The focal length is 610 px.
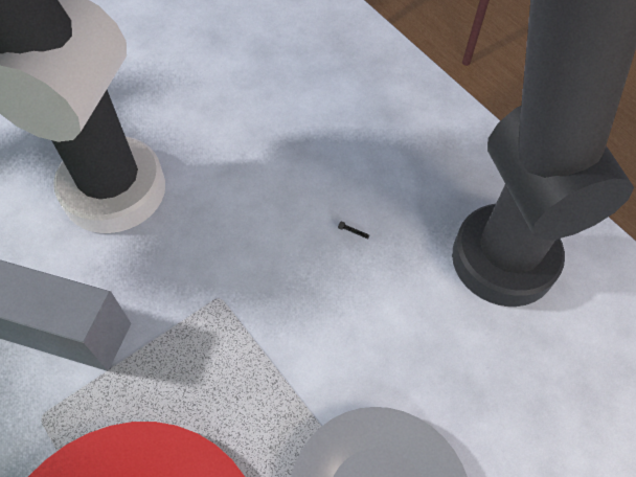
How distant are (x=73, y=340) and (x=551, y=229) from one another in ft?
1.397

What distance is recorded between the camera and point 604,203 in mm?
507

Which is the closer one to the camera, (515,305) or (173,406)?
(173,406)

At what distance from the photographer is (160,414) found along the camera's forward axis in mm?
583

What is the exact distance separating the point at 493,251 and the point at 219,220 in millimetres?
302

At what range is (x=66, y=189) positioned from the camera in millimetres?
673

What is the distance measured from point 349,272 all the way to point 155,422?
249 mm

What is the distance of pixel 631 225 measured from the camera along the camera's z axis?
1744 mm

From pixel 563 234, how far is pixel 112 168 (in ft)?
1.460

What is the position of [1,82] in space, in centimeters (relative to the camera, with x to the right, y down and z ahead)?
(-26.1, -12.9, 50.7)

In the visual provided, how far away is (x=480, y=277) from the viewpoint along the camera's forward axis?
0.626 metres

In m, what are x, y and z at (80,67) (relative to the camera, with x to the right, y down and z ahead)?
(-0.201, -0.144, 0.518)

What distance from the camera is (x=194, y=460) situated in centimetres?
55.0

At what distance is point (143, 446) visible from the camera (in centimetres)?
55.6

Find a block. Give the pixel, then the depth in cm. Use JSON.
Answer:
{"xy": [46, 313], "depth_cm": 55.0}

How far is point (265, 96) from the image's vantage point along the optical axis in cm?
79.6

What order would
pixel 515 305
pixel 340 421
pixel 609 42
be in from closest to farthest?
pixel 609 42 < pixel 340 421 < pixel 515 305

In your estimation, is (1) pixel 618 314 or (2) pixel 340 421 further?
(1) pixel 618 314
